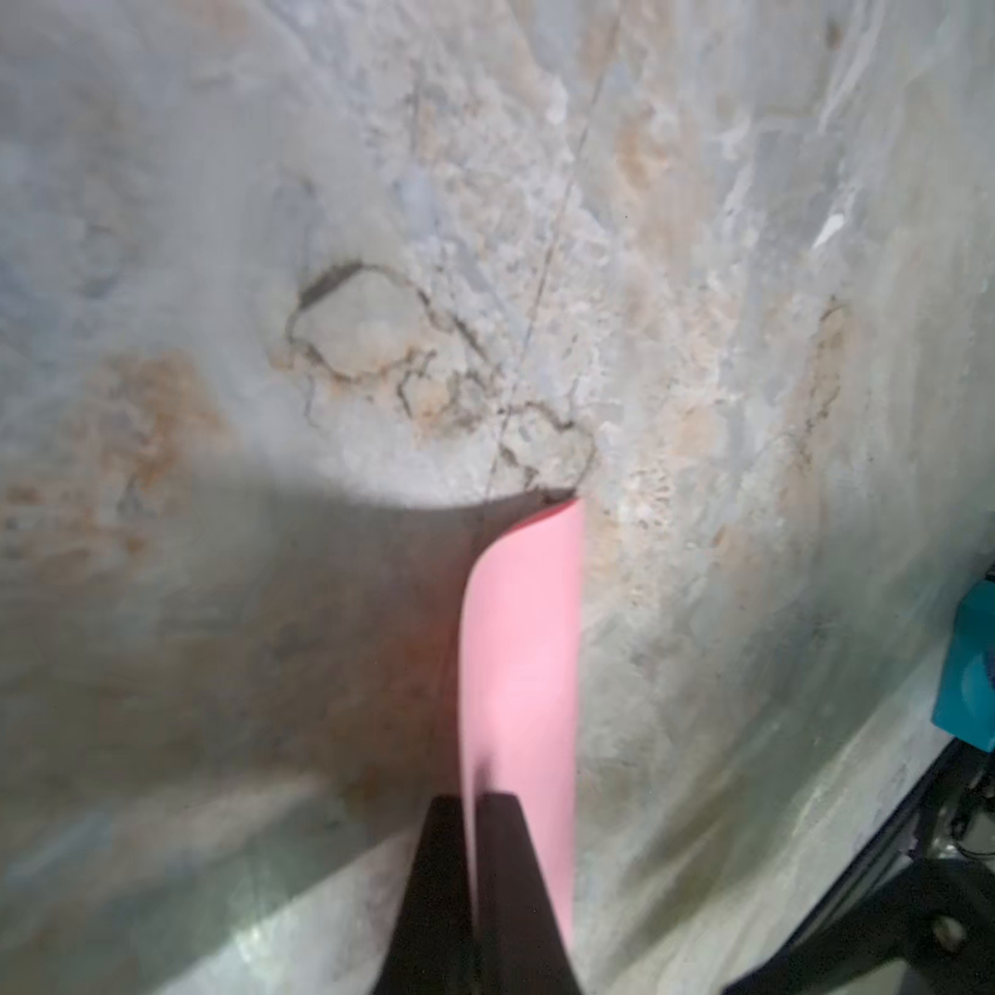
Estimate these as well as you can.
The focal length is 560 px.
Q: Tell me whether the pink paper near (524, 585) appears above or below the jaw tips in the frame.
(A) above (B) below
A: (A) above
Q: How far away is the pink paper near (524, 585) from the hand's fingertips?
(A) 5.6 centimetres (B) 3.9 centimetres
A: (B) 3.9 centimetres
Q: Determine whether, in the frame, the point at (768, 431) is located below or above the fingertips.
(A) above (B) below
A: (A) above
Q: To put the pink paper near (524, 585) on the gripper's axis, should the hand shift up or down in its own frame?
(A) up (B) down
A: (A) up
